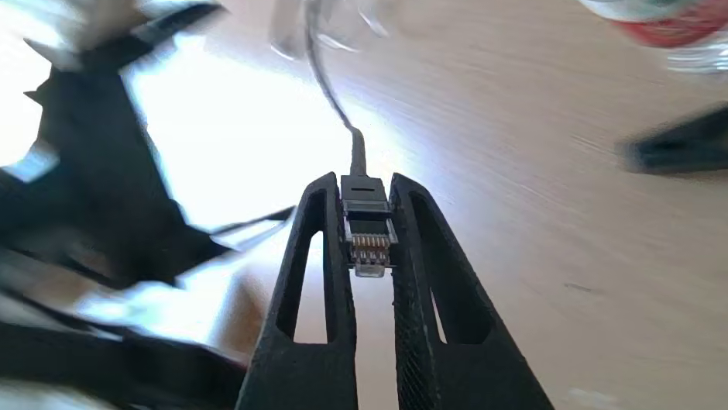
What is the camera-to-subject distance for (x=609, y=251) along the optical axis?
298 millimetres

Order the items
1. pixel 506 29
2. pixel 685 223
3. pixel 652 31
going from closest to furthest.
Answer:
pixel 652 31
pixel 685 223
pixel 506 29

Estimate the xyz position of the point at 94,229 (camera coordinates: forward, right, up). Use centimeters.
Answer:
(23.3, -13.2, -1.2)

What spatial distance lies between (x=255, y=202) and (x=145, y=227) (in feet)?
1.39

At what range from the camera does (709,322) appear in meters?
0.26

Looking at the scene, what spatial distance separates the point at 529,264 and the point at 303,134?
1.095 ft

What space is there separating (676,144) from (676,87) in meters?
0.04

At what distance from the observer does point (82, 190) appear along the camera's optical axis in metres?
0.23

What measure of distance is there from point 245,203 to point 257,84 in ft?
0.57

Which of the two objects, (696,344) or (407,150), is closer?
(696,344)

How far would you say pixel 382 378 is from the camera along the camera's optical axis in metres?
0.43

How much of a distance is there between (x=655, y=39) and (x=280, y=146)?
0.47 metres

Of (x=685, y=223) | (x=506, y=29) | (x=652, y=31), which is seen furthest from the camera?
(x=506, y=29)

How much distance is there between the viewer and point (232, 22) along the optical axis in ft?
2.70

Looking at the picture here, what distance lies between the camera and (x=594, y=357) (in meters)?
0.29

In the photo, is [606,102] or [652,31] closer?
[652,31]

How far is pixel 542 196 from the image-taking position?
33.7 cm

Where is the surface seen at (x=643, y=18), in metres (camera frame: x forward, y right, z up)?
(0.211, 0.112, 0.075)

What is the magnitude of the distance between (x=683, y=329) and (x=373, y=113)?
316mm

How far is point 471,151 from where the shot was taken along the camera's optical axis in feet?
1.28

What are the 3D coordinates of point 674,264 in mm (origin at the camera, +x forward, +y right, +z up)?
(271, 160, -31)

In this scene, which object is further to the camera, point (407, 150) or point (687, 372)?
point (407, 150)

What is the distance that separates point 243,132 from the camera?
731mm
